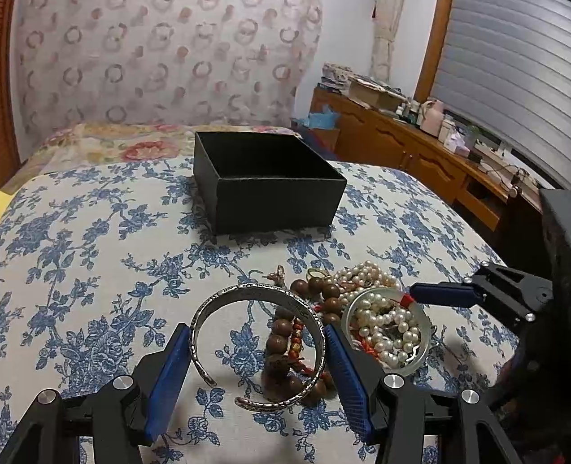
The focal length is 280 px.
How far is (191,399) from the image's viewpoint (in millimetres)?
127

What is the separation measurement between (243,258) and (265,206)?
50 mm

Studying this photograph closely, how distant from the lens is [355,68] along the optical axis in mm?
2136

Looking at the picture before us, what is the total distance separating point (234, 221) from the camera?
23.9 centimetres

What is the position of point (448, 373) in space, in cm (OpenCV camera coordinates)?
(13.7, 11.0, 17.5)

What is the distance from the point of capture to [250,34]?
66.46 inches

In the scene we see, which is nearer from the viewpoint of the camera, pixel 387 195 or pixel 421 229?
pixel 421 229

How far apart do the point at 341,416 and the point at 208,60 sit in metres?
2.173

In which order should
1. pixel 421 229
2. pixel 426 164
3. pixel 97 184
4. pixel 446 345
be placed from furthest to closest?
pixel 426 164 → pixel 421 229 → pixel 97 184 → pixel 446 345

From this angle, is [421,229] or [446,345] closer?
[446,345]

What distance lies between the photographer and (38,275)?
0.155m

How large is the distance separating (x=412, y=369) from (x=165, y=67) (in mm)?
2147

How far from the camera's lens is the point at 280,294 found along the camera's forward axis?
0.129 meters

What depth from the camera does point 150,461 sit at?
90 millimetres

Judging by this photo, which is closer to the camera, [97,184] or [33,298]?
[33,298]

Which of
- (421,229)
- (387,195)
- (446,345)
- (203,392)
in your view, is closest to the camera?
(203,392)

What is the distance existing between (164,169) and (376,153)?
1622 mm

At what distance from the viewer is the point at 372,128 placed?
67.12 inches

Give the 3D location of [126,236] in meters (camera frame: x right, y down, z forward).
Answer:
(-0.140, 0.002, 0.216)

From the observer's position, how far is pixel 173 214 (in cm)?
25.5

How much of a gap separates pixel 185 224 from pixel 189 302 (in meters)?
0.093

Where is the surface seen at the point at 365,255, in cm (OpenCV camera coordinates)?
(8.2, 2.3, 27.1)

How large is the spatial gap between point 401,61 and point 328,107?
764 millimetres
